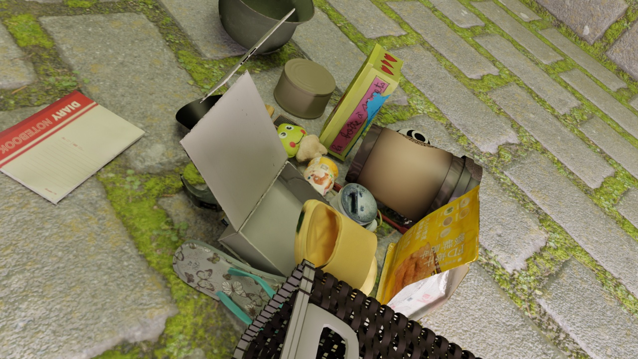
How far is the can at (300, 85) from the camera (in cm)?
104.7
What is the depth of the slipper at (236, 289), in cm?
64.3
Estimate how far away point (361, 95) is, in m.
0.908
